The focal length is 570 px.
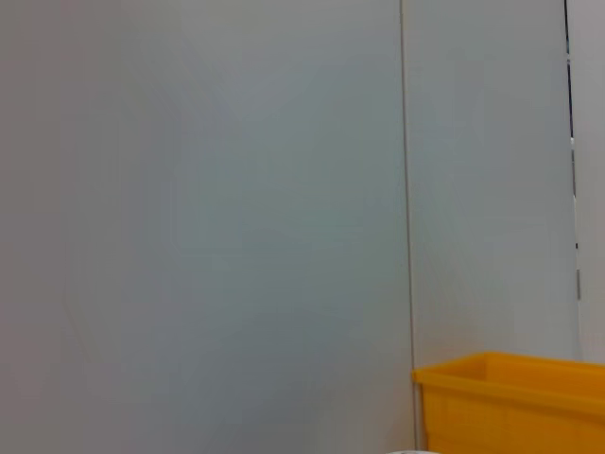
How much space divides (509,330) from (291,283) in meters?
0.361

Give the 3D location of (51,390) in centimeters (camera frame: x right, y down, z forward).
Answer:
(-14.5, 9.5, 34.4)

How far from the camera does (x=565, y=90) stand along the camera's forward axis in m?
0.829

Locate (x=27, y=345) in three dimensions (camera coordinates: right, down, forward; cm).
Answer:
(-15.5, 6.8, 33.7)

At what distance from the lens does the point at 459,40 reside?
650mm

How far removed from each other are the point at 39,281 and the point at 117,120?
0.114m

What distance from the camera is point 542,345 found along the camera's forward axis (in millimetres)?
762

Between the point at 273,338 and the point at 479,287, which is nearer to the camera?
the point at 273,338

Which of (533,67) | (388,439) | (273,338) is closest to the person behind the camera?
(273,338)

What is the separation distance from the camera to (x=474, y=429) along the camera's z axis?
52.7 centimetres

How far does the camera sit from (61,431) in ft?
1.137

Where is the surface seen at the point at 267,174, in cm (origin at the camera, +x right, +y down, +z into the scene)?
(-2.3, -4.4, 46.3)

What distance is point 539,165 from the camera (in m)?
0.772

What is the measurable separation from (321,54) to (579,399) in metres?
0.353

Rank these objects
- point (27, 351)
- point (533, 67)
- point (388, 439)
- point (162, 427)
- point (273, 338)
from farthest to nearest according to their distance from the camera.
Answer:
point (533, 67)
point (388, 439)
point (273, 338)
point (162, 427)
point (27, 351)

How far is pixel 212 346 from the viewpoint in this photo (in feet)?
1.378

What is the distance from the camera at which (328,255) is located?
504 mm

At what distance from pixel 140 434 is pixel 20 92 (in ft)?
0.742

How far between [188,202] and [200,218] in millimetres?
15

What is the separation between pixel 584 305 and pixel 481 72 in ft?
1.268

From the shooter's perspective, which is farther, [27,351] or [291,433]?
[291,433]

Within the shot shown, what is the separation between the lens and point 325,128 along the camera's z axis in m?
0.508

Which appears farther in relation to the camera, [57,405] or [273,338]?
[273,338]
